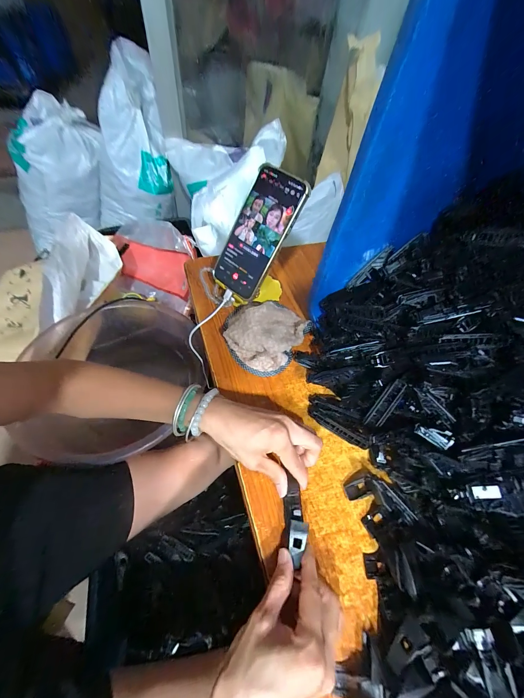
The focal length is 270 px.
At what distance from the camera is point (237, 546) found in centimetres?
57.0

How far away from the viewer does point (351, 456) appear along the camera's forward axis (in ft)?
1.07

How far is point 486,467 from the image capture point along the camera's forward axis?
0.26 metres

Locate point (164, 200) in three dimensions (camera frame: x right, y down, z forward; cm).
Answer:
(-35.2, -53.7, 96.6)

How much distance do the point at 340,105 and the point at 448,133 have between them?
857 millimetres

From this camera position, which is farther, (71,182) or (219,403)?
(71,182)

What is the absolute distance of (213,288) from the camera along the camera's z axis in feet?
1.43

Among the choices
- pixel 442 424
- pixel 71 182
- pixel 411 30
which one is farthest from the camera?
pixel 71 182

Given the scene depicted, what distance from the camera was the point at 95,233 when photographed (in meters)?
0.77

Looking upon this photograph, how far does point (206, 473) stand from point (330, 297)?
36.9 centimetres

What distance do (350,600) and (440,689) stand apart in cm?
7.6

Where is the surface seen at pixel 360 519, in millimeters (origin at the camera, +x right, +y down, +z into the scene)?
(107, 186, 292)

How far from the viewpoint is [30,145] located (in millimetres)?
880

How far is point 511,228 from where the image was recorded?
33.0cm

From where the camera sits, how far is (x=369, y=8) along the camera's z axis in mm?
1008

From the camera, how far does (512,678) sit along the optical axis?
0.20 metres

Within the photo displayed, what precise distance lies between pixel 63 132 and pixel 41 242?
425mm

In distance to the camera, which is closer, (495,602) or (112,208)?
(495,602)

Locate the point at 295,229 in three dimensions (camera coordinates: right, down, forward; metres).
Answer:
(0.090, -0.316, 0.707)

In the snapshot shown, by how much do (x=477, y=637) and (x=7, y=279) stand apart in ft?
3.55

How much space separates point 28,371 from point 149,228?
2.448 ft

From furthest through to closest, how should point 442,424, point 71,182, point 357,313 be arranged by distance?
point 71,182 → point 357,313 → point 442,424

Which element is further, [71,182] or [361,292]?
[71,182]
